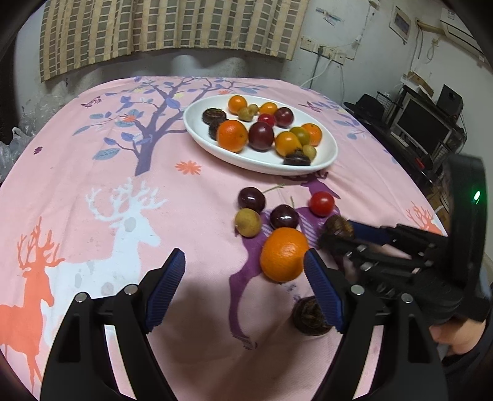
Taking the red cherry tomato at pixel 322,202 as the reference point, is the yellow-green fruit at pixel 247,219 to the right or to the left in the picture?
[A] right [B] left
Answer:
B
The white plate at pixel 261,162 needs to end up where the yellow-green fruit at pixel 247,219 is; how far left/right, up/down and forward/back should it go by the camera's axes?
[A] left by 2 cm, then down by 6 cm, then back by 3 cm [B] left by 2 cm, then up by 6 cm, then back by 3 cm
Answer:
A
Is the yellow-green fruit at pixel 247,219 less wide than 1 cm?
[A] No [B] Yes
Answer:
A
